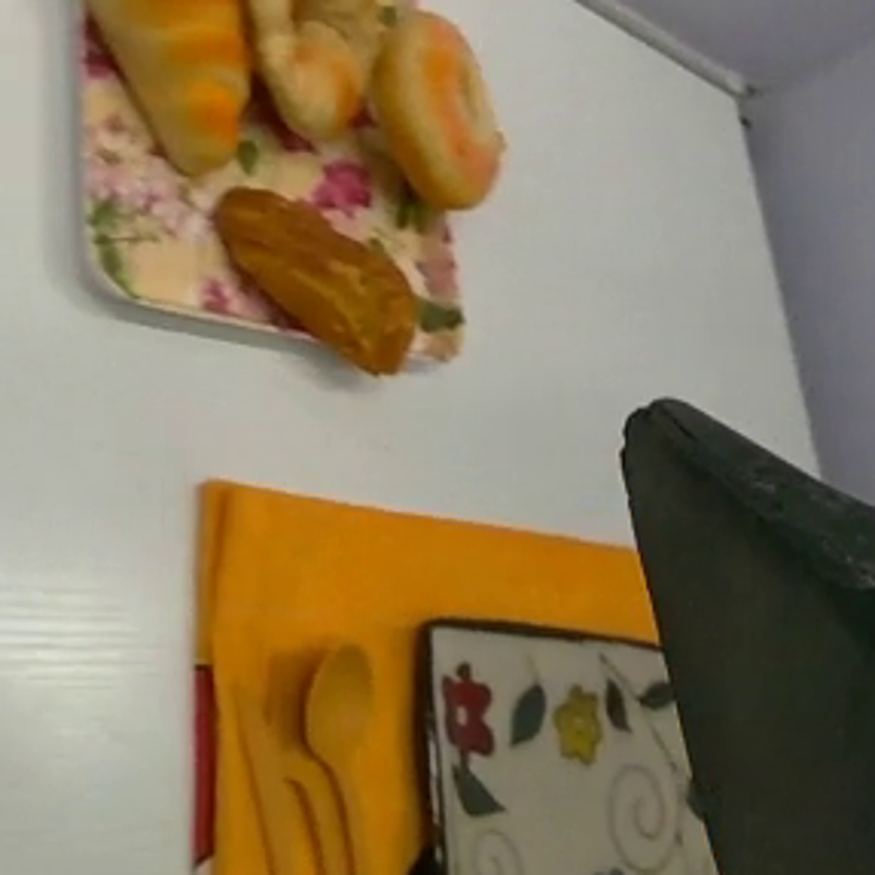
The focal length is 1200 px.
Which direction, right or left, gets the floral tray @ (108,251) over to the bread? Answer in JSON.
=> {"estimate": "right"}
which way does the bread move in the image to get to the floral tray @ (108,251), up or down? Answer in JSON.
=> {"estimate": "down"}
